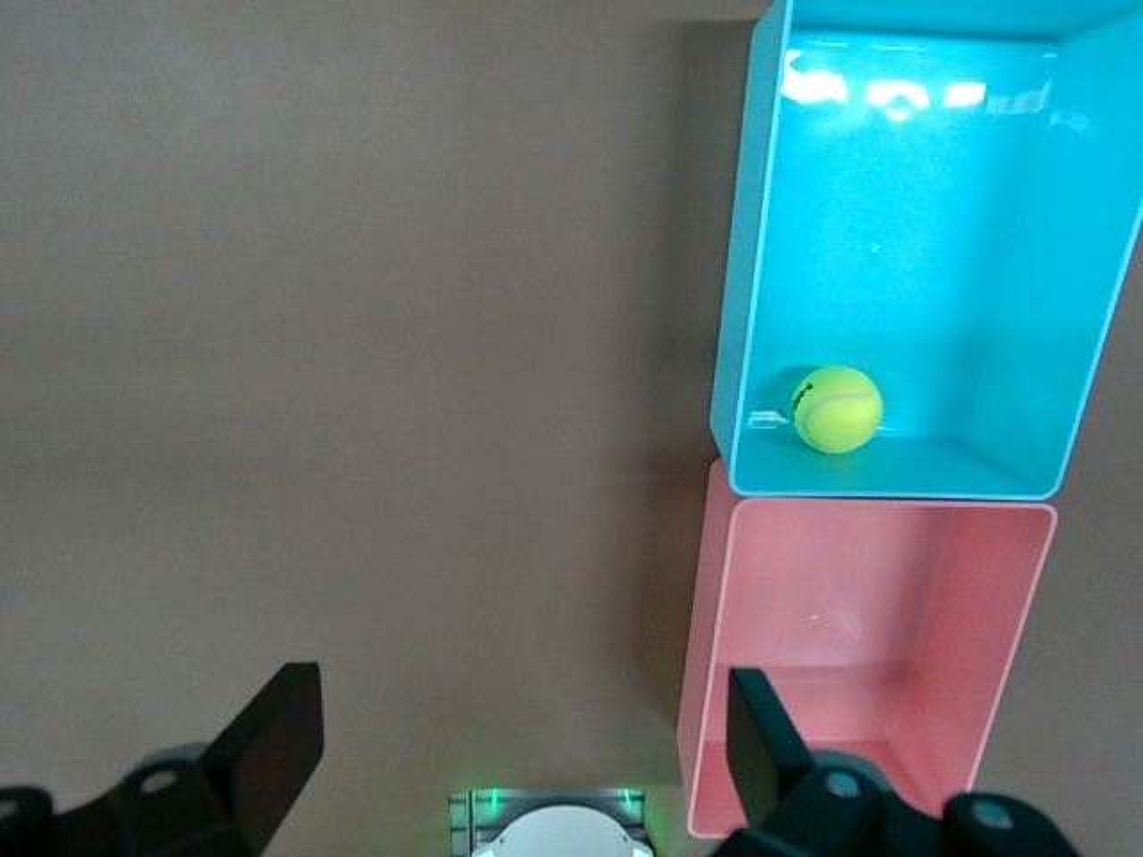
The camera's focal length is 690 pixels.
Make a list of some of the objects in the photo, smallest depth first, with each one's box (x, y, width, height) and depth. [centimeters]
1. green tennis ball: [793, 366, 91, 87], 50.9 cm
2. blue plastic bin: [711, 0, 432, 500], 51.7 cm
3. pink plastic bin: [677, 461, 378, 376], 64.5 cm

